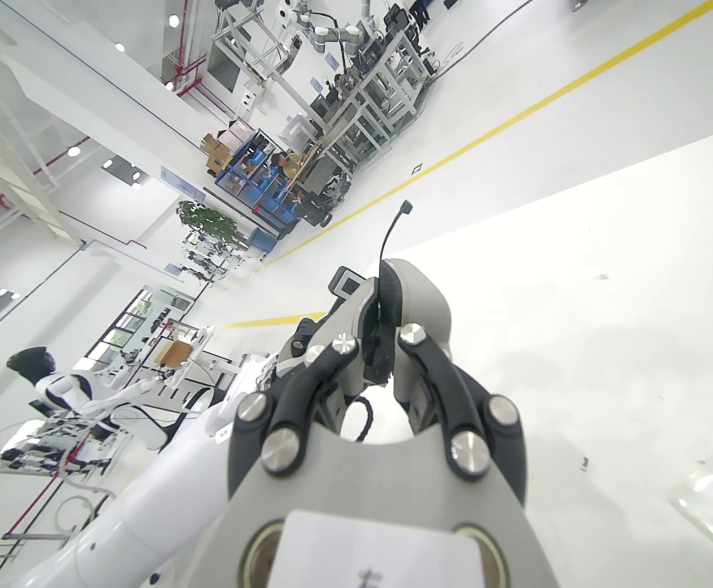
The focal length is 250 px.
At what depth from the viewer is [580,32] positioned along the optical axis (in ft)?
5.999

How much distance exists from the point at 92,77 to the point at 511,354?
6442 mm

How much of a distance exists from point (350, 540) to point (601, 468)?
0.987ft

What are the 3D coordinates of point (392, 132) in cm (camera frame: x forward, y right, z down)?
(366.6, 21.6, -211.0)

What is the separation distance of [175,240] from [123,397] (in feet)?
16.043

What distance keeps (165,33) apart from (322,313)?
6.530 meters

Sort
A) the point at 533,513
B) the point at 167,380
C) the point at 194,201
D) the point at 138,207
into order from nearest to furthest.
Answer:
the point at 533,513
the point at 167,380
the point at 194,201
the point at 138,207

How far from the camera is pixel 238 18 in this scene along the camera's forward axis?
10.851ft

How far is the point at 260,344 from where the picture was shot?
2913 millimetres

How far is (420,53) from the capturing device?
3873 millimetres

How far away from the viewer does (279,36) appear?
3.722 m

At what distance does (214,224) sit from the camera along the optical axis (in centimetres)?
507.0

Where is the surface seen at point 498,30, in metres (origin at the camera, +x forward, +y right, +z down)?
(2.981, 1.451, -2.931)

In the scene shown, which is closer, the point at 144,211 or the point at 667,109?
the point at 667,109

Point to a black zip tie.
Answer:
[405, 208]

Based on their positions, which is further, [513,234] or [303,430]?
[513,234]

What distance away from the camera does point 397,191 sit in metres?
2.622

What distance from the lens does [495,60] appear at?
2.635 m
